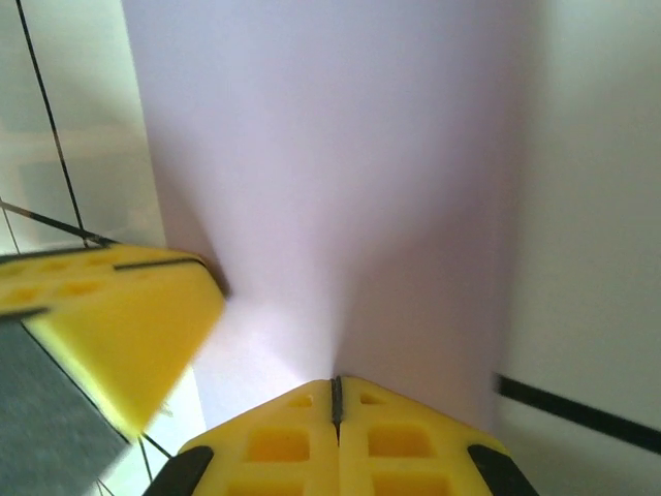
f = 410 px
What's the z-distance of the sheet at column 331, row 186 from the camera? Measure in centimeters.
The sheet at column 331, row 186 sits about 7.7 centimeters away.
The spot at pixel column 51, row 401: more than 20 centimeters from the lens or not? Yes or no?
no
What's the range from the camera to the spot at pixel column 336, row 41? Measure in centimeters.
Approximately 6.7 centimeters.
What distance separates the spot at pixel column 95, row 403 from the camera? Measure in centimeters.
Maybe 8.7 centimeters.
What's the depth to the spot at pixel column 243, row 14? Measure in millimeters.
Approximately 77 millimeters.
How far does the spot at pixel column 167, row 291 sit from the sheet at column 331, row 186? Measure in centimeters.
About 4.9 centimeters, straight-line.
